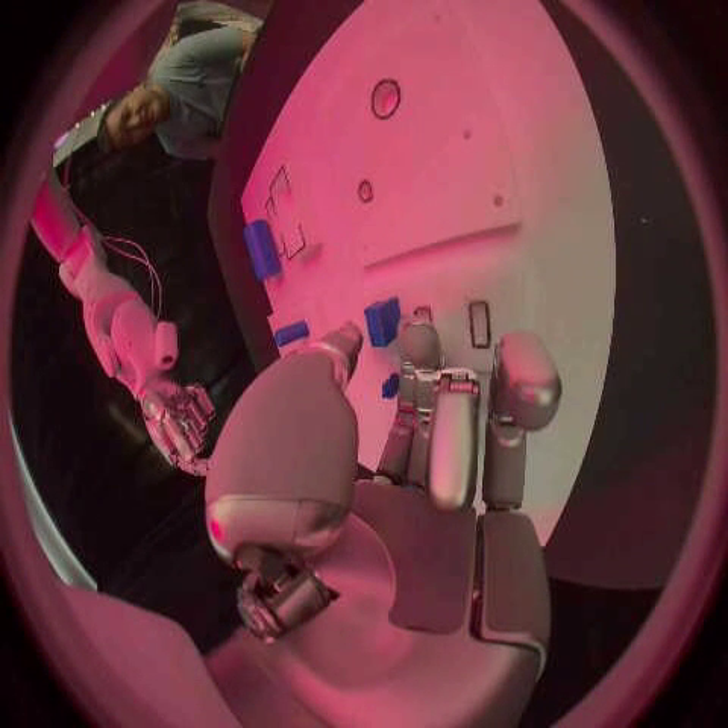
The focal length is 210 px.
does the point at x=440, y=293 sit closer to the lens than the point at x=246, y=304 does yes
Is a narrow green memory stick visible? no
